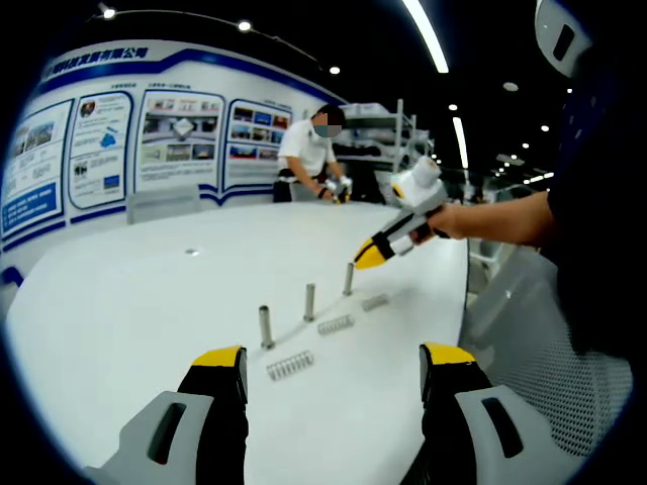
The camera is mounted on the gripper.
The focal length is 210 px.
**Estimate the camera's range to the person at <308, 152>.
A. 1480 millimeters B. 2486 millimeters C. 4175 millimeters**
A

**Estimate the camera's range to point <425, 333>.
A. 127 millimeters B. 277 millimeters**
B

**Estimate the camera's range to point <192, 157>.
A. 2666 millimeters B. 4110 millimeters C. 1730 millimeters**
C

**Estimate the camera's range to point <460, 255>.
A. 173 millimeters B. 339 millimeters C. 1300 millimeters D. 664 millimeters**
D

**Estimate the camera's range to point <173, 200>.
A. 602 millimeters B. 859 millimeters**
B

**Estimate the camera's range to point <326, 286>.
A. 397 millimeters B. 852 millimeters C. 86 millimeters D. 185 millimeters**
A

